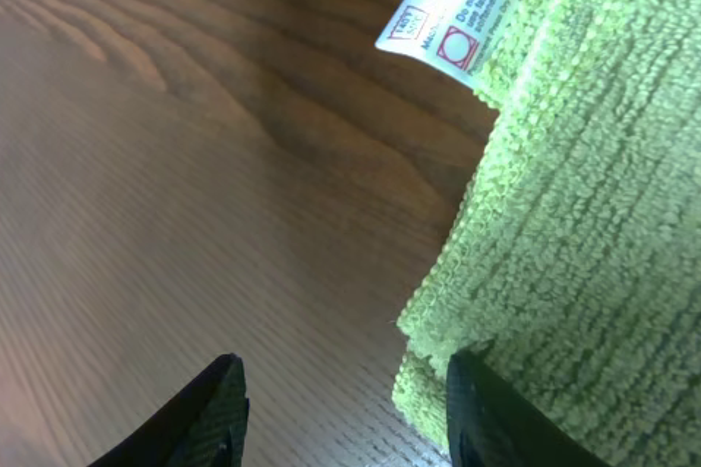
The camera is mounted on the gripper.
How far above or below the gripper's pointing line does the green cloth at pixel x=622, y=273 sit in the in-hand camera, in centimetres? Return JSON. Use signs: + is up. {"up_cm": 2.3}
For alignment with the green cloth at pixel x=622, y=273, would you move the gripper left or right? Return JSON. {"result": "right"}
what depth is the green cloth at pixel x=622, y=273 at
In centimetres, please. Return JSON. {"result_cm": 9.0}
